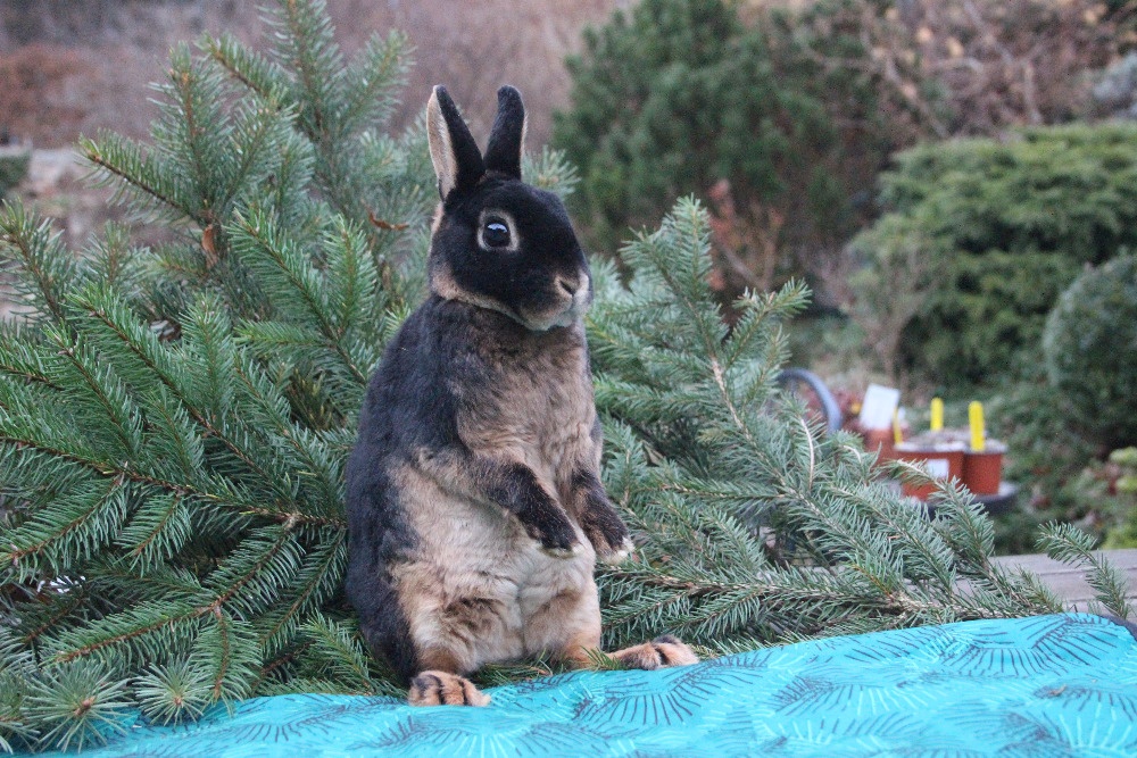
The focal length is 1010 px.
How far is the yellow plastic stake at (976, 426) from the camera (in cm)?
412.1
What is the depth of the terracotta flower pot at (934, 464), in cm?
417.2
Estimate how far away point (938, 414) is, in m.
4.543
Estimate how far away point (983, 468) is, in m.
4.391
